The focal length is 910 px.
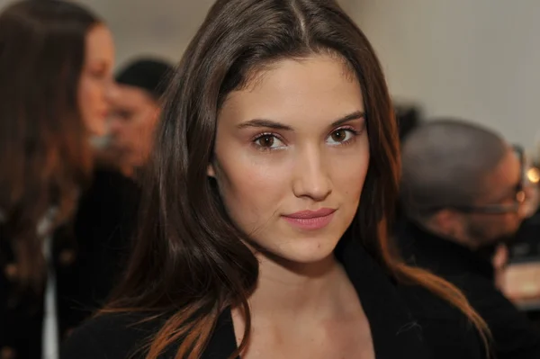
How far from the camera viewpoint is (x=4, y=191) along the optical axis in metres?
2.52

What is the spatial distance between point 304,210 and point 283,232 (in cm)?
6

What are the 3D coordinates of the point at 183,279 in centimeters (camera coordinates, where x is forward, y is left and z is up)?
(166, 16, -18)

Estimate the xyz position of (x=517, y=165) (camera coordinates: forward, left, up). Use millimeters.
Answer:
(2592, -707, 41)

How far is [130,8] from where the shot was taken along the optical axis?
514 centimetres

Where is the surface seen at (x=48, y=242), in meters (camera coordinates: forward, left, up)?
(2.57, 0.63, -0.18)

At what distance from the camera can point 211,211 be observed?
1623mm

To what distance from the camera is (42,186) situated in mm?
2523

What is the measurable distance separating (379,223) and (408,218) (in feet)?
2.47

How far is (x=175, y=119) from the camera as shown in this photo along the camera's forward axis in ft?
5.37

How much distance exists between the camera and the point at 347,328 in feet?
5.79

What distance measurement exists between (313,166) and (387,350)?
0.44 m

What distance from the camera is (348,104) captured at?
1.58 meters

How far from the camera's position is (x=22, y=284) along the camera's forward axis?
98.8 inches

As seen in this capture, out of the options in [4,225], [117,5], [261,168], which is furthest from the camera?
[117,5]

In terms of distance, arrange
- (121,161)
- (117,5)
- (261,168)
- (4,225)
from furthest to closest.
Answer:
(117,5) → (121,161) → (4,225) → (261,168)

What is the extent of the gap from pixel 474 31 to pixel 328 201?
7.01 ft

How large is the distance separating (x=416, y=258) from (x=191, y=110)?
998 mm

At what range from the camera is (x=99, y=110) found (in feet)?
8.95

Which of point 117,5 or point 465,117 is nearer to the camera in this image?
point 465,117

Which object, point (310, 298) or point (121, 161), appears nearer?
point (310, 298)

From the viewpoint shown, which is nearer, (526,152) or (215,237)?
(215,237)

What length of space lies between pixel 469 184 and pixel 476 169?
5cm
